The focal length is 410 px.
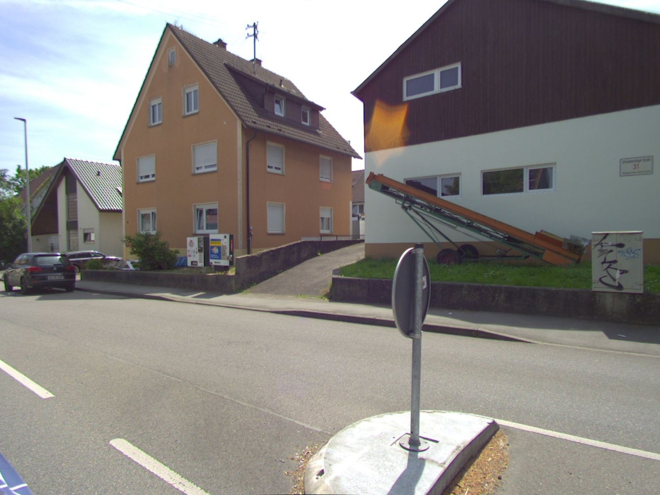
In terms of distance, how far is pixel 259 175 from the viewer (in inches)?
731

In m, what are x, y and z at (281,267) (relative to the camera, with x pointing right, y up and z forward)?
(-1.81, -0.71, 15.05)

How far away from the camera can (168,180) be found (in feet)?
67.8

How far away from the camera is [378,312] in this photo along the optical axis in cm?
882

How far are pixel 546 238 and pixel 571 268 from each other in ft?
3.30

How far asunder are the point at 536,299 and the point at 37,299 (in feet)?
51.5

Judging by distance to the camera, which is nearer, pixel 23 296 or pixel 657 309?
pixel 657 309

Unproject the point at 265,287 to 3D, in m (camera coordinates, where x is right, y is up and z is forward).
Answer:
(-2.10, -1.26, 13.32)

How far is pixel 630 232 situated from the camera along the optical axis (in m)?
7.09

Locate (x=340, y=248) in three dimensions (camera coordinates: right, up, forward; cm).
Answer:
(46, -7, 1881)

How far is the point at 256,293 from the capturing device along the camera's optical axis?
41.8 ft

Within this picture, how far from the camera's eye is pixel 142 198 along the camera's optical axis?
72.4 feet

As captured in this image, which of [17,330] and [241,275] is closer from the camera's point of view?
[17,330]

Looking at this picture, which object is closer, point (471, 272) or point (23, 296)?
point (471, 272)

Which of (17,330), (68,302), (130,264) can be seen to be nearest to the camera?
(17,330)

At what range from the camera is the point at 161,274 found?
51.6ft

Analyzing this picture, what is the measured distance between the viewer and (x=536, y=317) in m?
7.71

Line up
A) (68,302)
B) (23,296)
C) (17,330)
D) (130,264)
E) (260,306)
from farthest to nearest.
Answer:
1. (130,264)
2. (23,296)
3. (68,302)
4. (260,306)
5. (17,330)

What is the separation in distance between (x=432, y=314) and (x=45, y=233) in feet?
128

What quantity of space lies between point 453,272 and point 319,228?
1316cm

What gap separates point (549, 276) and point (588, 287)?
1.09 meters

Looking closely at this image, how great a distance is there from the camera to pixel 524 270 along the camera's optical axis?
9.20 m

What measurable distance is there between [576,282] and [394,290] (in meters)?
3.60
